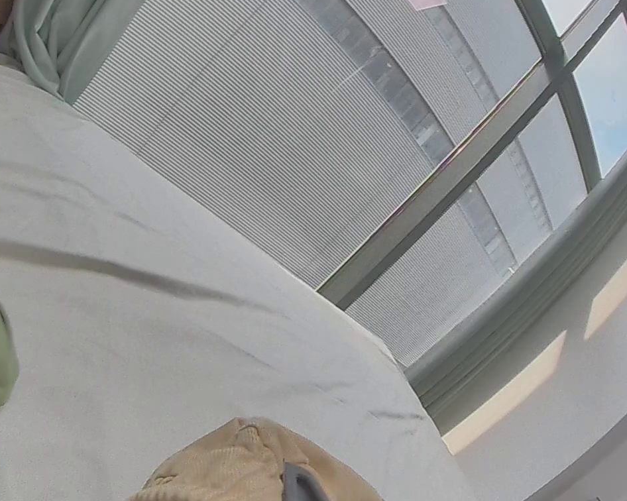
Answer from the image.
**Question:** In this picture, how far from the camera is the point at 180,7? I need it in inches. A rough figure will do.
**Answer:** About 37 inches

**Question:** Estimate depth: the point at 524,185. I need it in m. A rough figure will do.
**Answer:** About 1.64 metres

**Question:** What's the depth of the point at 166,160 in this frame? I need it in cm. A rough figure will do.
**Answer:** About 115 centimetres

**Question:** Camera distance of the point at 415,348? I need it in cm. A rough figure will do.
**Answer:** About 186 centimetres

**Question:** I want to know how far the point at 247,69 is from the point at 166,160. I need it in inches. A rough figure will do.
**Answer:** About 17 inches

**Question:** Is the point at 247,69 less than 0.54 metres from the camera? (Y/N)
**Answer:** N

